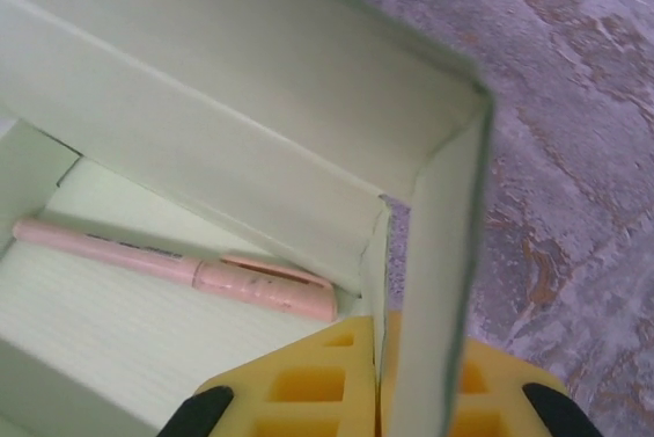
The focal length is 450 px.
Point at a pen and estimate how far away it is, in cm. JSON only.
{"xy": [235, 277], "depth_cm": 18.2}
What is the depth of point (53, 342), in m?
0.18
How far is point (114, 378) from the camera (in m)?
0.18
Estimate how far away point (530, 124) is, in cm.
22.2
